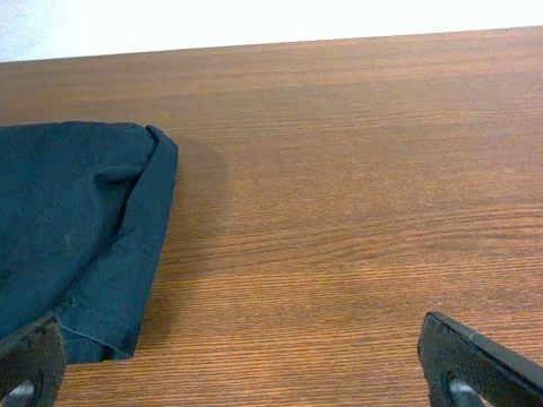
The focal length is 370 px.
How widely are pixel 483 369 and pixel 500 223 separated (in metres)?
0.276

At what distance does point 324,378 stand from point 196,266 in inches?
4.64

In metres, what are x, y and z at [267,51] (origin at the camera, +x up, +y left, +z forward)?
(0.229, 0.007, 0.554)

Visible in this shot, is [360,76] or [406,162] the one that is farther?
[360,76]

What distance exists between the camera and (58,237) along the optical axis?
0.742ft

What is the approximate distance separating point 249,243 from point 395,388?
13.9cm

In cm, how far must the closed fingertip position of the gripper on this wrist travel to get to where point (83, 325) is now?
13.8

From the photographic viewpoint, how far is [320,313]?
0.817 feet

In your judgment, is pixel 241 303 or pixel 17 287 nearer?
pixel 17 287

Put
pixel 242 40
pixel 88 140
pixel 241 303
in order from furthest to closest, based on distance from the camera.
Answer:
pixel 242 40, pixel 88 140, pixel 241 303

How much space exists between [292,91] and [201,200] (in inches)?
8.53

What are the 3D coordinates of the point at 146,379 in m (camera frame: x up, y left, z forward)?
(-0.106, 0.075, 0.215)

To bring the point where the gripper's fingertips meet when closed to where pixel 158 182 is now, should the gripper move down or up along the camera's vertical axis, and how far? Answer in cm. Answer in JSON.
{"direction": "up", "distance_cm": 4.9}

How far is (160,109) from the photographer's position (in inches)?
17.15

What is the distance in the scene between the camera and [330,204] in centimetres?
32.4

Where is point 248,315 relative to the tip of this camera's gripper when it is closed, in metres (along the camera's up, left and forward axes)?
(-0.042, 0.008, 0.152)

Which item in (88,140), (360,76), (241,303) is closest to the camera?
(241,303)

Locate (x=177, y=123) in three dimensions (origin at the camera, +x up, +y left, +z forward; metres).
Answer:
(0.091, 0.108, 0.413)

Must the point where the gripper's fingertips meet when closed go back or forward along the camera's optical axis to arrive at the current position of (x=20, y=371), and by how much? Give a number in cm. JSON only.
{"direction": "back", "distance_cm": 2.1}

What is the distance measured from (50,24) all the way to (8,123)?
20.1 centimetres

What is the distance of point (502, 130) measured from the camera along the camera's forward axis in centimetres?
40.3

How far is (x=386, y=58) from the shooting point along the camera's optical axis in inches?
20.97

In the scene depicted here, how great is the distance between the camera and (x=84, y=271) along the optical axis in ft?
0.680

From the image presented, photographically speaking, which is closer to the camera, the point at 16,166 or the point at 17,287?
the point at 17,287

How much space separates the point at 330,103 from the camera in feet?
1.459

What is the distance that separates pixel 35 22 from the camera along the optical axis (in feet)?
1.690

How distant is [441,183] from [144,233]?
0.864ft
